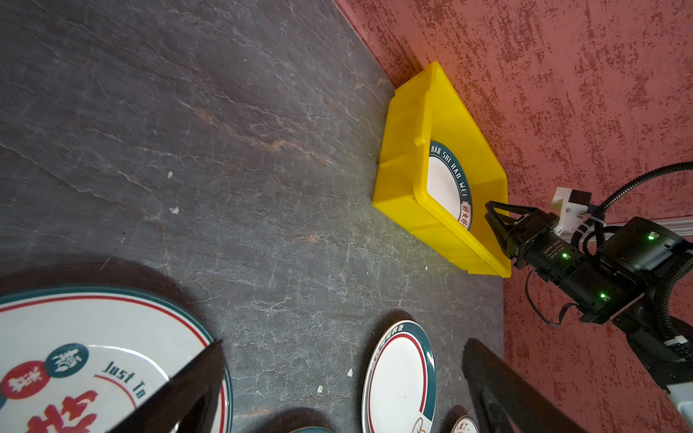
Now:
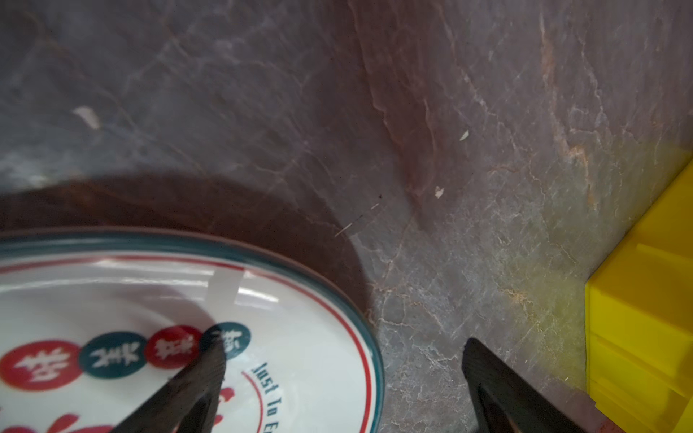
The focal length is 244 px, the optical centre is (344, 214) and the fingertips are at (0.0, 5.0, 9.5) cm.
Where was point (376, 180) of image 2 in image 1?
[112, 225]
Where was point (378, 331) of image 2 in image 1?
[191, 311]
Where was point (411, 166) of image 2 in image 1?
[137, 207]
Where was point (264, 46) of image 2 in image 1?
out of view
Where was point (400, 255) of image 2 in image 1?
[171, 257]
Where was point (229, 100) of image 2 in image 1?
out of view
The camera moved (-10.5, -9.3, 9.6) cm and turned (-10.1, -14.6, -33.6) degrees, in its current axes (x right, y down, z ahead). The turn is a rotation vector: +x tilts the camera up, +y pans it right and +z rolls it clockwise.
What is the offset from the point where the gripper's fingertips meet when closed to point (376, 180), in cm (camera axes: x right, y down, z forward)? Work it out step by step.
Same point in image 1: (112, 225)
Lens distortion: small
Without the rotation = (112, 225) rotated by (10.1, 14.6, 33.6) degrees = (237, 87)
Shift in x = 237 − 376 = -139 px
Pixels from centre = 237 − 344 = -107 px
Depth = (focal length × move right − pixels from centre × move ahead) / shift = (244 × (-10.5) − (-107) × 9.6) / (-139) = (-2562 − (-1027.2)) / (-139) = -1534.8 / (-139) = 11.0 cm
Right of the camera = (x − centre x) × depth / focal length = (376 − 344) × 11.0 / 244 = 1.4 cm
Down from the camera = (y − centre y) × depth / focal length = (180 − 214) × 11.0 / 244 = -1.5 cm
Offset = (right, down, depth) − fingertips = (1.4, -1.5, 11.0) − (0.0, 5.0, 9.5) = (1.4, -6.5, 1.5) cm
Is that point where the fingertips would close? no
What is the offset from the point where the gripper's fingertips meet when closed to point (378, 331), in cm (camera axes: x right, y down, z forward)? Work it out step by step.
Same point in image 1: (191, 311)
Lens distortion: small
Without the rotation = (191, 311) rotated by (10.1, 14.6, 33.6) degrees = (255, 189)
Shift in y = 189 − 331 = -142 px
Pixels from centre = 189 − 214 = -25 px
Depth = (focal length × move down − pixels from centre × move ahead) / shift = (244 × (-9.3) − (-25) × 9.6) / (-142) = (-2269.2 − (-240)) / (-142) = -2029.2 / (-142) = 14.3 cm
Right of the camera ≈ 2.0 cm
Down from the camera ≈ 6.4 cm
Offset = (right, down, depth) − fingertips = (2.0, 6.4, 14.3) − (0.0, 5.0, 9.5) = (2.0, 1.4, 4.8) cm
Is that point where the fingertips would close? no
